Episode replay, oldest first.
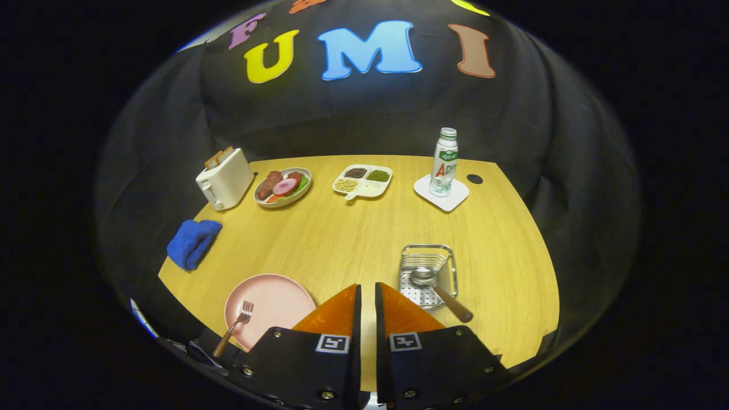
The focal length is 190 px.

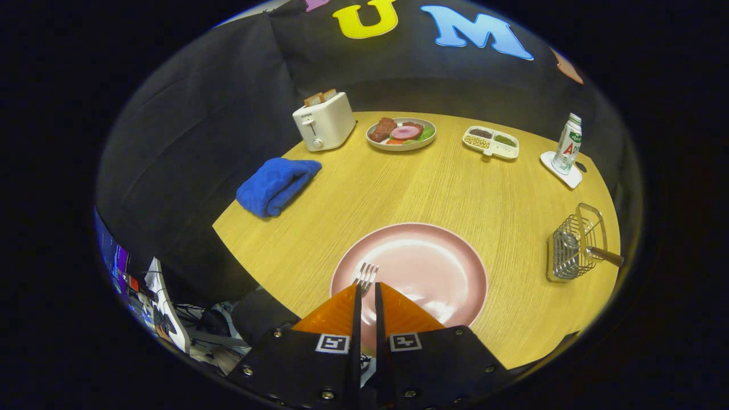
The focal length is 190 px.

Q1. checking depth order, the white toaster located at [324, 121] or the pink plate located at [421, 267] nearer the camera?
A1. pink plate

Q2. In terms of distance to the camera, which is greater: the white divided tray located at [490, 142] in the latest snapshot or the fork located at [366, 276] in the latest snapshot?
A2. white divided tray

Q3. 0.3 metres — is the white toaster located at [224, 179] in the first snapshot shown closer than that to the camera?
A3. no

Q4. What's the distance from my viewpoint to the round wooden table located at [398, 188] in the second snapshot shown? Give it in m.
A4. 0.365

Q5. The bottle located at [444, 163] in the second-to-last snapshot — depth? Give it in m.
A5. 0.420

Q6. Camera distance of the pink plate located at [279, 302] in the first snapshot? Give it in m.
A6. 0.274

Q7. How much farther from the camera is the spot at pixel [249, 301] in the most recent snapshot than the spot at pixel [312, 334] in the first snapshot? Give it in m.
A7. 0.450

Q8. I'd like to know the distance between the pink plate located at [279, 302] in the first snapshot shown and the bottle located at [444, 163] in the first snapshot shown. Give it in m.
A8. 0.499

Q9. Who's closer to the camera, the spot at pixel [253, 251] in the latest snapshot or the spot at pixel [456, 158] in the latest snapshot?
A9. spot at pixel [253, 251] in the latest snapshot

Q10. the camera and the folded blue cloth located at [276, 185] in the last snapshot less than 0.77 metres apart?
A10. yes

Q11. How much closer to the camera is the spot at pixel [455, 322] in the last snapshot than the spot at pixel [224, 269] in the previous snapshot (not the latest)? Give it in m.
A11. 0.161

